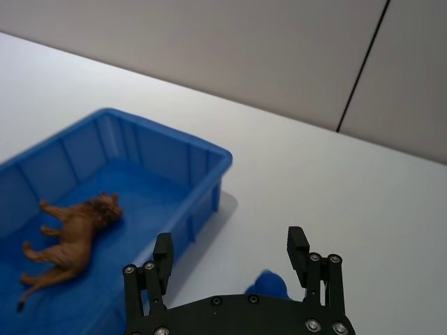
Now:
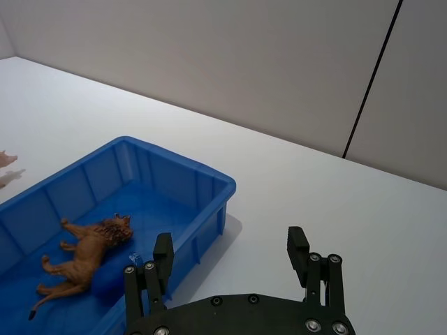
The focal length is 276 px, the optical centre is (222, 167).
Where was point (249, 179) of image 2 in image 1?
[243, 153]
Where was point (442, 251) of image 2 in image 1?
[438, 223]
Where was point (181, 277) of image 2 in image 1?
[175, 257]
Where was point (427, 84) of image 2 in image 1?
[429, 52]
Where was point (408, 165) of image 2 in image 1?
[404, 138]
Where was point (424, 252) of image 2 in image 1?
[421, 225]
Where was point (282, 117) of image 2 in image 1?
[275, 89]
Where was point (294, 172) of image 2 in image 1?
[289, 146]
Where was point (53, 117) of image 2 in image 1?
[26, 90]
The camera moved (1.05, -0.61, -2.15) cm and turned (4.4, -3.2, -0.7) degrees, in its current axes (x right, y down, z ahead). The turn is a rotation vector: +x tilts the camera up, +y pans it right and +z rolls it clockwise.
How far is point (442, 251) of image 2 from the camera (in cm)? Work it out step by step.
Same point in image 1: (438, 223)
Lens distortion: small
Corrected for the turn = (438, 223) rotated by (-4.4, 3.2, 0.7) degrees = (468, 252)
Disparity in x = 468 - 442 = 26 px
Pixels from centre = 468 - 222 = 246 px
Depth = (focal length × move right - pixels from centre × move ahead) / disparity = (276 × 1.05 - 246 × (-2.15)) / 26 = (289.8 - (-528.9)) / 26 = 818.7 / 26 = 31.5 cm
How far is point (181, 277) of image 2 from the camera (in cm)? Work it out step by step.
Same point in image 1: (175, 257)
Lens distortion: small
Corrected for the turn = (175, 257) rotated by (-4.4, 3.2, 0.7) degrees = (188, 280)
Disparity in x = 188 - 181 = 7 px, too small to triangulate
Estimated depth ≈ 27.6 cm
